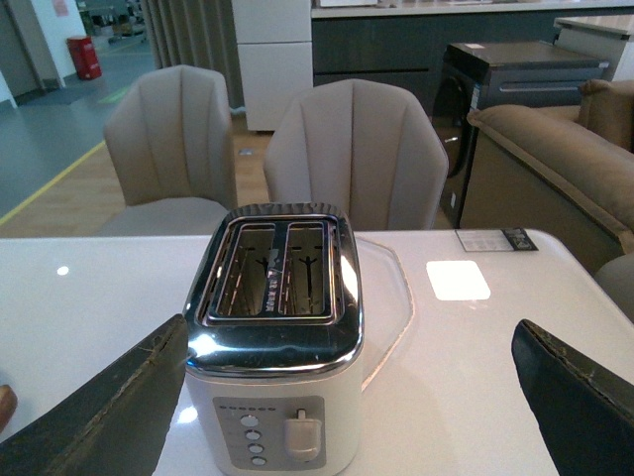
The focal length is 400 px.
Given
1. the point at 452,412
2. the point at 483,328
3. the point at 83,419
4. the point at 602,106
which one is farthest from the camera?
the point at 602,106

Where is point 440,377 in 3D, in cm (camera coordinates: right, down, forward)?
(15.4, 16.8, 49.0)

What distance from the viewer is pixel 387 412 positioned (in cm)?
45.3

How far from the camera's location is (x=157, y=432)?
0.276 feet

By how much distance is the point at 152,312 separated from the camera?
1.964 ft

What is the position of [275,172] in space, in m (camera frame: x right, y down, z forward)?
(-0.109, -0.186, 1.043)

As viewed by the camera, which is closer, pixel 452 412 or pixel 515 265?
pixel 452 412

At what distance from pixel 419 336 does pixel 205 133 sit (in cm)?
110.4

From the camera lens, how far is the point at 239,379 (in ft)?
0.908

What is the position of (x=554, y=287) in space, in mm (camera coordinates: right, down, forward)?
(384, 72, 633)

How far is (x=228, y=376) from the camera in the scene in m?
0.278

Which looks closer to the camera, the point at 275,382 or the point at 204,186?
the point at 275,382

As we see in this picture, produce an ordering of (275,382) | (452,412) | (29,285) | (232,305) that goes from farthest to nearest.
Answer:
(29,285)
(452,412)
(232,305)
(275,382)

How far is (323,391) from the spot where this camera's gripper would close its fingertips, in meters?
0.206

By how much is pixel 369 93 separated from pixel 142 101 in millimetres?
815

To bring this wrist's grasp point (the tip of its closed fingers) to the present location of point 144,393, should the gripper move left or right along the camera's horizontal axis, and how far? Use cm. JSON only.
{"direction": "left", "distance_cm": 4.2}

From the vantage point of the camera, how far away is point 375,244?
28.48 inches

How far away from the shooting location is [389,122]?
3.535 feet

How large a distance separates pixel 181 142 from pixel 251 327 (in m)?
1.283

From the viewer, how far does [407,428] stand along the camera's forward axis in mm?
436

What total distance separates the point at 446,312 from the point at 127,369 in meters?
0.562

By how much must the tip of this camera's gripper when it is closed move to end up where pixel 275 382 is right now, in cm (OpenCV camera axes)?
(-3.7, 7.6, 17.8)

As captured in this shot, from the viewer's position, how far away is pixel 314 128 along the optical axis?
107.9 centimetres

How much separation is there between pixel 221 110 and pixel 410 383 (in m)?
1.125

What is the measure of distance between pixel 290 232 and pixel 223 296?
0.118 metres

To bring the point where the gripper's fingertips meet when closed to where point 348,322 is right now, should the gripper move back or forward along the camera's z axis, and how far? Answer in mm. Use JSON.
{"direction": "forward", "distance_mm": 208}
